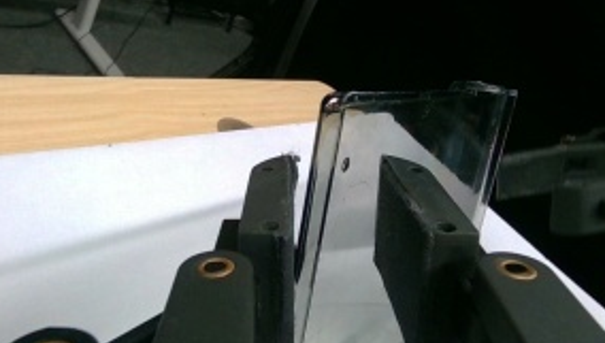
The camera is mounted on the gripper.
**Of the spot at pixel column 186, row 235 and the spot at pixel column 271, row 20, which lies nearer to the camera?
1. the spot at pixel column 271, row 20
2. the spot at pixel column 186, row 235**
2

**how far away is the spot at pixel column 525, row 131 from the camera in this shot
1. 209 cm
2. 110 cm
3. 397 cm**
2

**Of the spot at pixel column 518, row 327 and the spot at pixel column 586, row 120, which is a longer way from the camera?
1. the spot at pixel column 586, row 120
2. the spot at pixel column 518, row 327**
1

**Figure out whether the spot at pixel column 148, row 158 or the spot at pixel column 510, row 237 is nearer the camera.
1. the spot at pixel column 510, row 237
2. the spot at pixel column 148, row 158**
2

